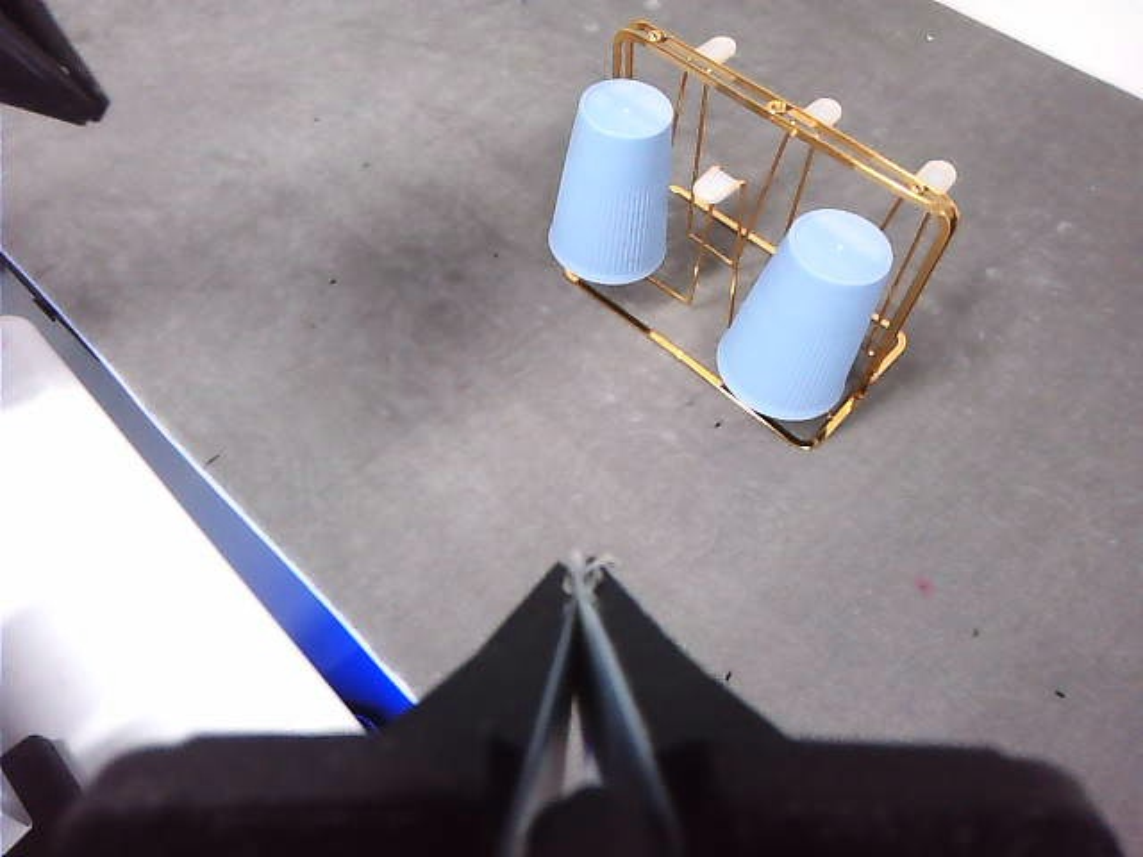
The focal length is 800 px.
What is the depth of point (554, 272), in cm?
59.7
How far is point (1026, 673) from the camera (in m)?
0.46
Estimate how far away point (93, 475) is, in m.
0.49
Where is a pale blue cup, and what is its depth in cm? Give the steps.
Pixel: (609, 222)
Edges: (604, 282), (617, 79)
Apparent span = √((617 − 604)² + (282 − 79)²) = 203 px
Physical span ≈ 12.2 cm
Depth = focal length × physical span / apparent span = 800 × 12.2 / 203 = 48.1 cm
